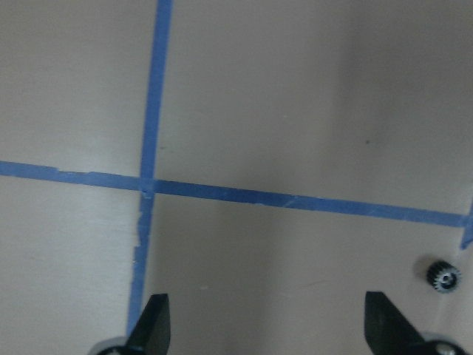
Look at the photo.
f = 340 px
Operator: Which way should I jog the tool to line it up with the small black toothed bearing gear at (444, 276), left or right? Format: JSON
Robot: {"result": "right"}
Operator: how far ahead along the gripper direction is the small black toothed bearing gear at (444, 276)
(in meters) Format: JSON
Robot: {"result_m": 0.101}
